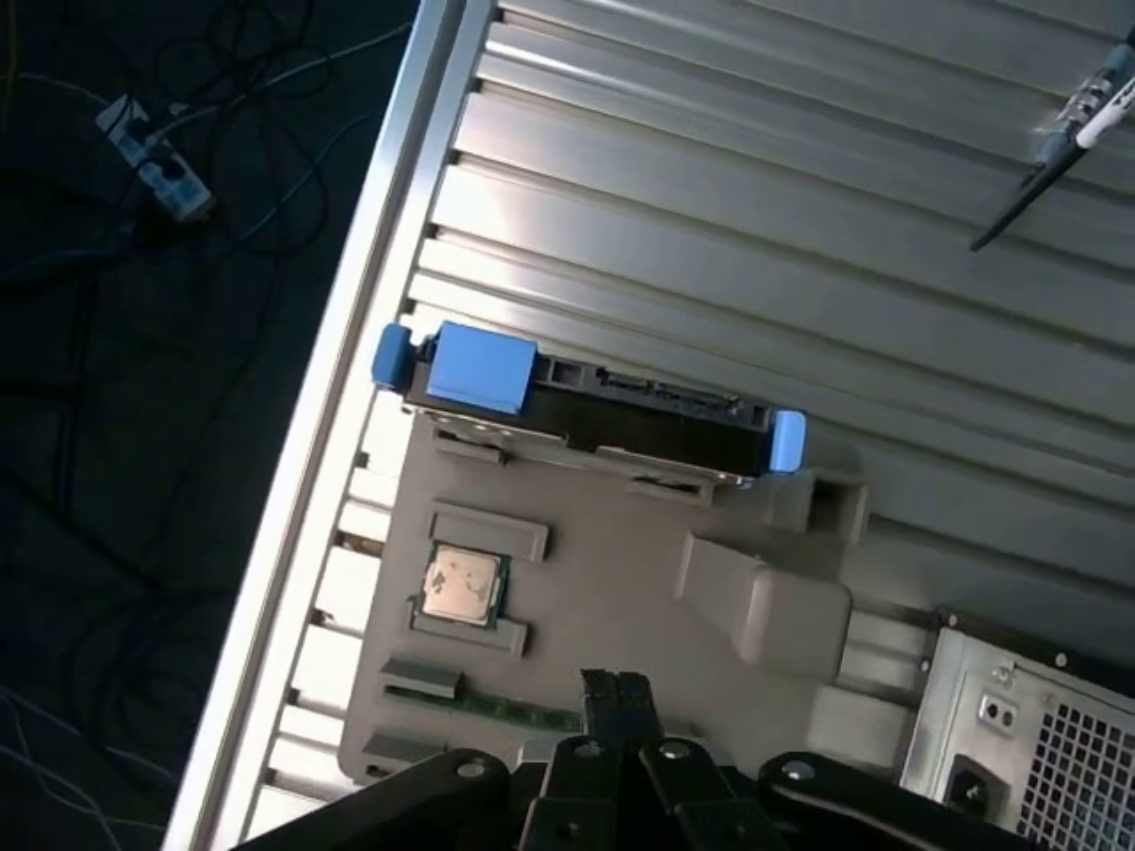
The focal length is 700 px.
toward the small processor chip, the camera-relative depth direction for the disk: farther
For the disk versus the small processor chip in the camera frame, the vertical direction is up.
As the camera sees it, getting the grey fixture tray at (x=586, y=515) to the disk at (x=603, y=405) takes a move of 1 mm right, 46 mm up and 145 mm back.
